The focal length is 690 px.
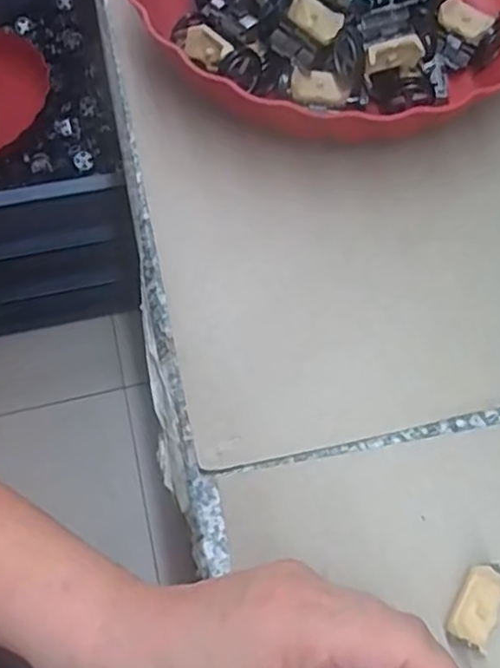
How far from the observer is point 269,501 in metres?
0.302

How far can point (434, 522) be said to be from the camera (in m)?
0.301

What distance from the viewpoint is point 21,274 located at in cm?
102.5

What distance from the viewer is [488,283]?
0.346 metres

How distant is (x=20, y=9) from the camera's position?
1.096 m

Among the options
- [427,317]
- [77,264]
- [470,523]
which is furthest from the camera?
[77,264]

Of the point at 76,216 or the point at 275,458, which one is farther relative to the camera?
the point at 76,216

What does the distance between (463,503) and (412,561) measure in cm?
3.5

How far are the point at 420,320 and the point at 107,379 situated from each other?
86.3cm

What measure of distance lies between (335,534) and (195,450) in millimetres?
71

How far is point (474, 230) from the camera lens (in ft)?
1.192

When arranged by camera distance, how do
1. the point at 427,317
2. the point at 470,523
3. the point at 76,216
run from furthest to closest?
1. the point at 76,216
2. the point at 427,317
3. the point at 470,523

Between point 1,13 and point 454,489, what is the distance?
109.3cm

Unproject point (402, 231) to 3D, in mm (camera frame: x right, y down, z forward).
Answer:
(81, -54, 363)

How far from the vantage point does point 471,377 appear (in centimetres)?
32.7

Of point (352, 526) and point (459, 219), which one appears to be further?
point (459, 219)

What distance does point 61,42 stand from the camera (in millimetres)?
1049

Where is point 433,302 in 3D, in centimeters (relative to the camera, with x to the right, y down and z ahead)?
(9.2, -1.6, 34.4)

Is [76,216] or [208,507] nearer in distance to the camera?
[208,507]

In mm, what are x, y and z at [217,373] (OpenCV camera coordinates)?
(-15, 19, 325)

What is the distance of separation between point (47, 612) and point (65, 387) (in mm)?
915

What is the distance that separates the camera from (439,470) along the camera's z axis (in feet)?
1.016

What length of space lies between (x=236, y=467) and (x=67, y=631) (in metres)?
0.096
